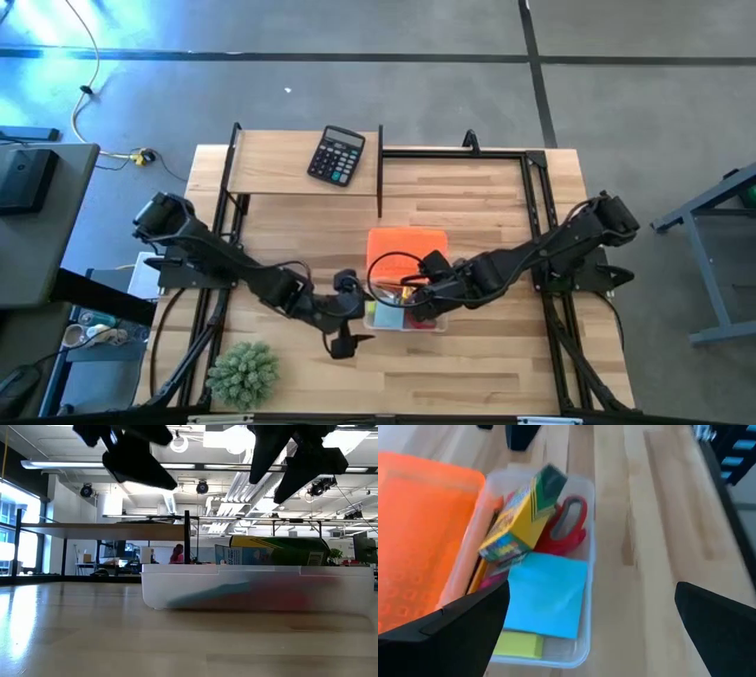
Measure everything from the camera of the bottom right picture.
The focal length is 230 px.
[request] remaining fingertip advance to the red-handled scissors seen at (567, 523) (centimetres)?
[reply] 16.0
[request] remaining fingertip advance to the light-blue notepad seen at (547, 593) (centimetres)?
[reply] 9.9
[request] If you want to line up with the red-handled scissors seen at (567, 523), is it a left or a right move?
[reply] left
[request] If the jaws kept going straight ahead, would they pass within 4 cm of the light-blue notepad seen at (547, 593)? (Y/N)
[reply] N
